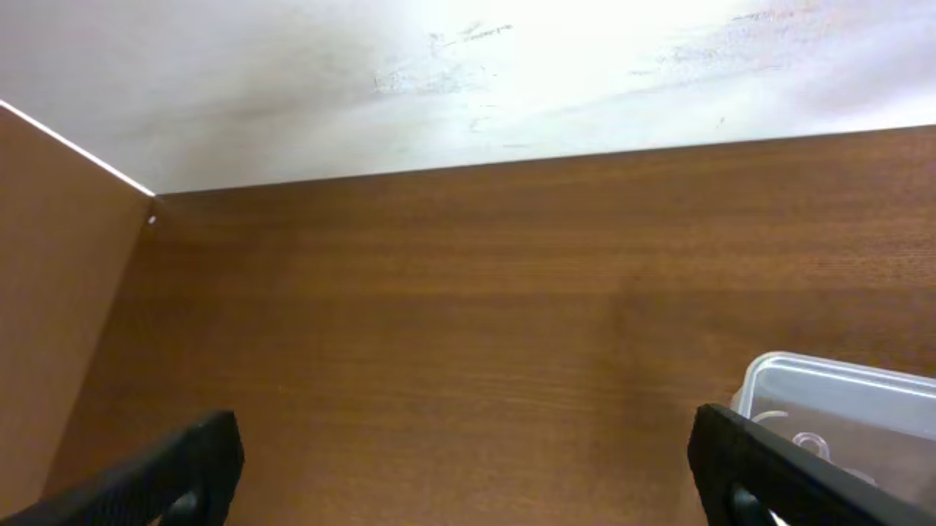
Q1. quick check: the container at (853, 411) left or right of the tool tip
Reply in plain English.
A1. To bring the tool in line with the container at (853, 411), nudge it right.

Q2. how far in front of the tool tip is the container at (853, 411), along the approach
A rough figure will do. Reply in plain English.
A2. Measured along the approach axis, the fingertips are short of the container at (853, 411) by 7 in.

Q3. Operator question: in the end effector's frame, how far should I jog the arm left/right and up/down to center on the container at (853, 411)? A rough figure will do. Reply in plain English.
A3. In the gripper's own frame, pointing the fingers straight at the container at (853, 411) calls for a shift of 11 in right and 7 in down.

